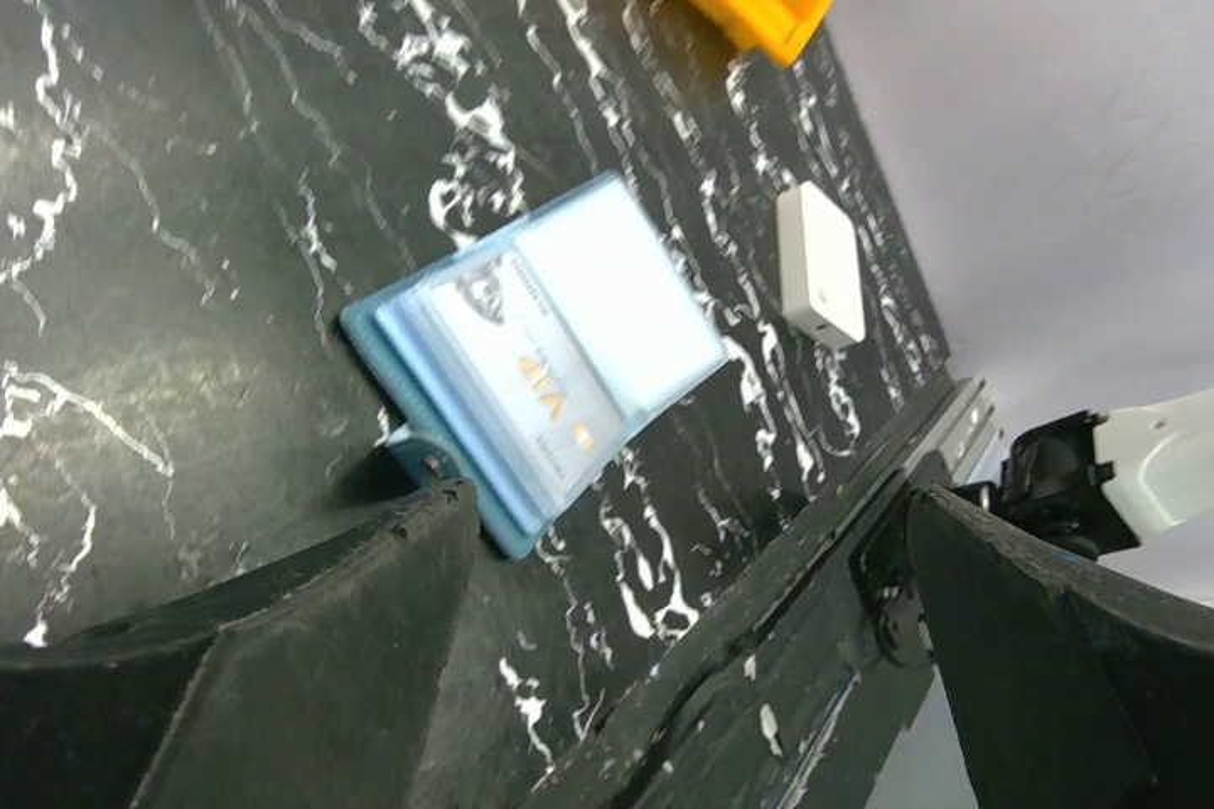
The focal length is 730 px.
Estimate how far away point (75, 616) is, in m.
0.169
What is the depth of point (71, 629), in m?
0.168
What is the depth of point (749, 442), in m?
0.409
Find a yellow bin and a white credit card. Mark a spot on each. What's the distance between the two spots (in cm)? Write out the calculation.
Yellow bin: pixel (771, 34), depth ≈ 49.4 cm
White credit card: pixel (489, 304), depth ≈ 26.7 cm
Gap in the image plane ≈ 25.1 cm
Depth gap = 49.4 - 26.7 = 22.7 cm
Straight-line distance = √(gap in the image plane² + depth gap²) = √(25.1² + 22.7²) = 33.8 cm
